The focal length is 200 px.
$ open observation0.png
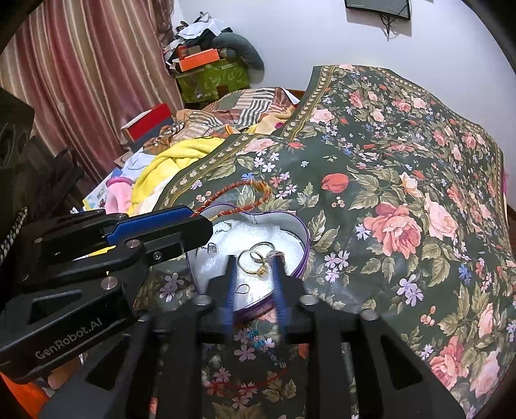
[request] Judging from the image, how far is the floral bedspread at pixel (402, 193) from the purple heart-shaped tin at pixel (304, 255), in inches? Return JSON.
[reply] {"result_in": 5.2}
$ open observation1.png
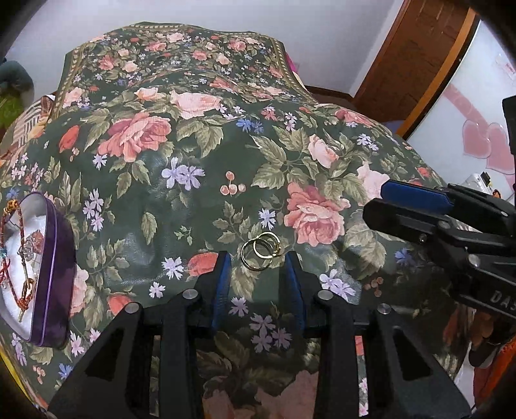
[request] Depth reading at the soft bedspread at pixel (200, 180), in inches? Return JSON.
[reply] {"result_in": 5.0}
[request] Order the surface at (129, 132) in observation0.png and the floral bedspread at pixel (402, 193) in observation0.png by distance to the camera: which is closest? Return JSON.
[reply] {"result": "floral bedspread at pixel (402, 193) in observation0.png"}
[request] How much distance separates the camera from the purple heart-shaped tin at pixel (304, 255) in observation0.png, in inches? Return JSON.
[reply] {"result_in": 5.4}
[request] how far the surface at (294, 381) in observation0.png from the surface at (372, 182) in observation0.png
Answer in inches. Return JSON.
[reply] {"result_in": 7.6}
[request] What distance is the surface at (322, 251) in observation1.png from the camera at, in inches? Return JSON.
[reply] {"result_in": 5.6}
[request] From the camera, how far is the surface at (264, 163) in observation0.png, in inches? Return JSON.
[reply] {"result_in": 9.5}
